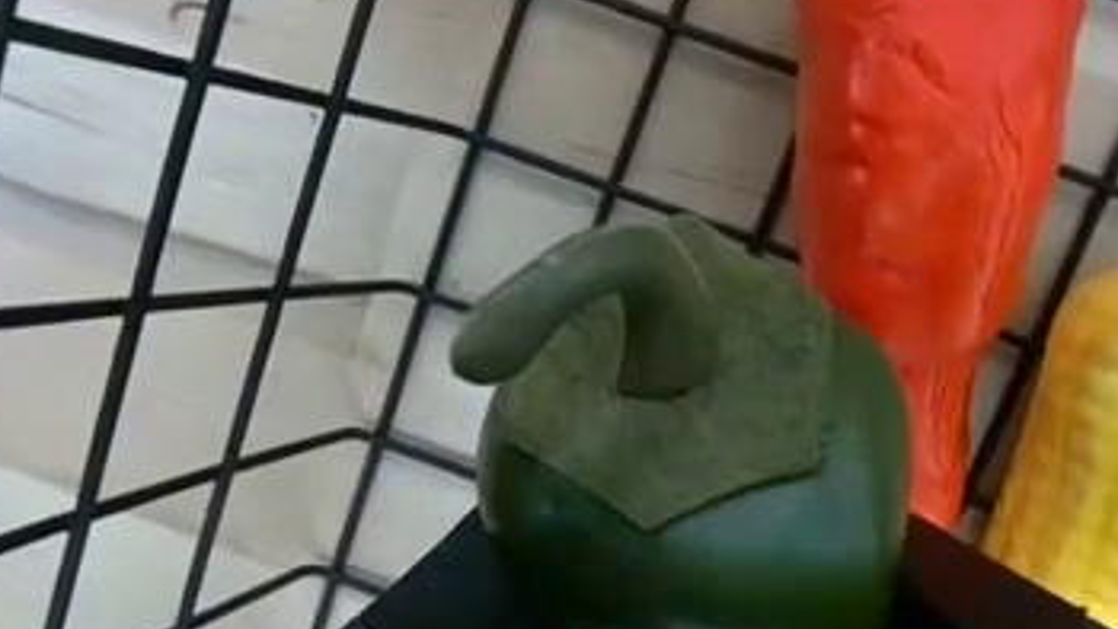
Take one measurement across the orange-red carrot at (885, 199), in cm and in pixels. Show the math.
Actual span ≈ 3.6 cm
Edges: (793, 199), (1049, 199)
Span in pixels = 1049 - 793 = 256 px
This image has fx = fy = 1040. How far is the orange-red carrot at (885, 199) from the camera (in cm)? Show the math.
Depth = focal length * actual span / span in pixels = 1040 * 3.6 / 256 = 14.6 cm
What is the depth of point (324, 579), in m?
0.202
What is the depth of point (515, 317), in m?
0.084
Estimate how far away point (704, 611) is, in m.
0.081
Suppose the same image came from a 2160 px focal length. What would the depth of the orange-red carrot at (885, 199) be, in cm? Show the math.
Depth = focal length * actual span / span in pixels = 2160 * 3.6 / 256 = 30.4 cm
